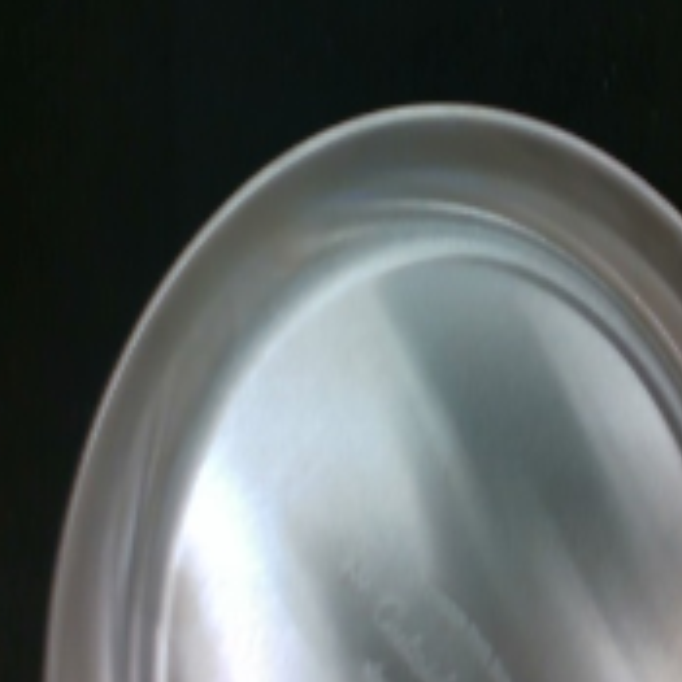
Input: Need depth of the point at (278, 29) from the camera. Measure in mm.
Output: approx. 220 millimeters
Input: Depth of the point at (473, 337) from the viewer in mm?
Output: approx. 213 millimeters
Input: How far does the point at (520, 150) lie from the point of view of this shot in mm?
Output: approx. 206 millimeters
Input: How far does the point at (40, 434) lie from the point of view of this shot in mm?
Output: approx. 221 millimeters
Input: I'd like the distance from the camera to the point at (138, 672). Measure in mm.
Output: approx. 217 millimeters
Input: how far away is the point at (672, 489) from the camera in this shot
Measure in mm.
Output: approx. 208 millimeters
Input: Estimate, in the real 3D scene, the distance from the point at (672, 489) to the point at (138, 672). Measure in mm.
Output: approx. 122 millimeters
